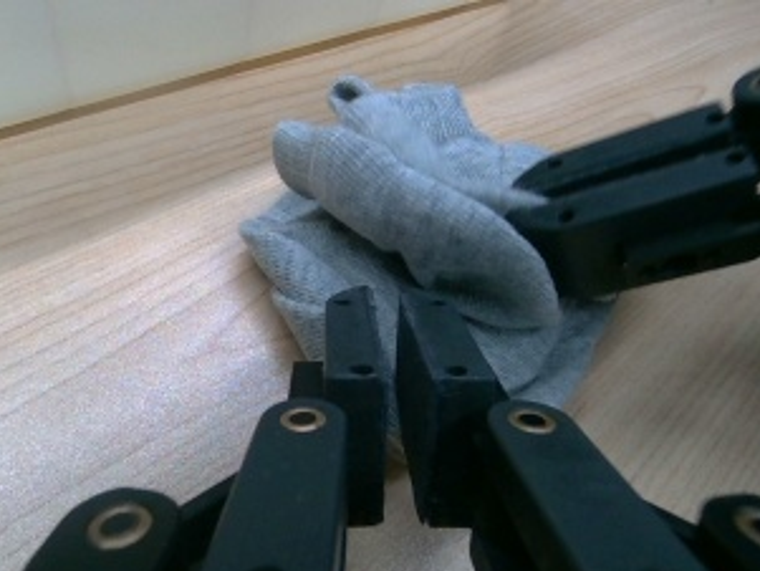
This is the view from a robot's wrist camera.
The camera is 0.106 m above the table.
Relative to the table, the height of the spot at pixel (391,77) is 0.000 m.
